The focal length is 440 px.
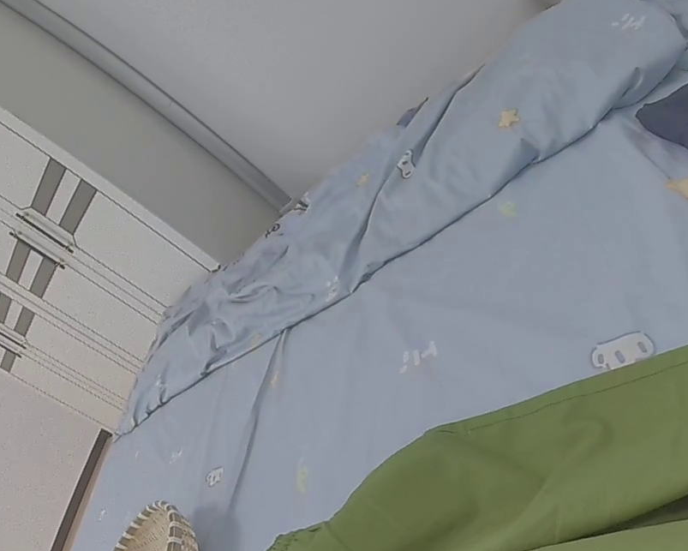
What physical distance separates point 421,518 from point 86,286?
1.64 metres

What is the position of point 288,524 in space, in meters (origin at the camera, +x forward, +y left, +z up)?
(0.451, 0.063, -0.282)

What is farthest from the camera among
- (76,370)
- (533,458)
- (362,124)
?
(76,370)

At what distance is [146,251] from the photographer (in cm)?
145.7

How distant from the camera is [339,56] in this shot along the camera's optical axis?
153.5cm

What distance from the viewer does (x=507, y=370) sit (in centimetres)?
39.8

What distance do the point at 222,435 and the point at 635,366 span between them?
63.7 cm

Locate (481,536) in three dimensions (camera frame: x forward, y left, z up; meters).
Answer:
(0.284, -0.108, -0.186)

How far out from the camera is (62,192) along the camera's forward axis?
1321 mm

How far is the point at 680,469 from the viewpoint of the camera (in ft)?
0.64

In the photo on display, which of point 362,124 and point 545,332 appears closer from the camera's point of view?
point 545,332

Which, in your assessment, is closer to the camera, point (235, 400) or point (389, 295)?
point (389, 295)

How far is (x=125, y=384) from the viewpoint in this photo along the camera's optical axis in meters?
1.96

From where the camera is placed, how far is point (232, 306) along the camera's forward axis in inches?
37.06

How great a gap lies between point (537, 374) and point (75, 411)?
256.0cm

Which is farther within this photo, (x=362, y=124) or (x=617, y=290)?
(x=362, y=124)

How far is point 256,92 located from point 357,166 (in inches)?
36.87

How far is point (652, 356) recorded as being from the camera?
12.11 inches

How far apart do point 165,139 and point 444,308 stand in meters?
1.44

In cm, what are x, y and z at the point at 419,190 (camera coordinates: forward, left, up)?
(68.9, -11.2, 12.9)

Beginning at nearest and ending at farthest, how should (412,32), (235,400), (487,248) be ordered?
1. (487,248)
2. (235,400)
3. (412,32)

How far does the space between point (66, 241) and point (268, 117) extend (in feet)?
2.81

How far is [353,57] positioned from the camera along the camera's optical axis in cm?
153.4
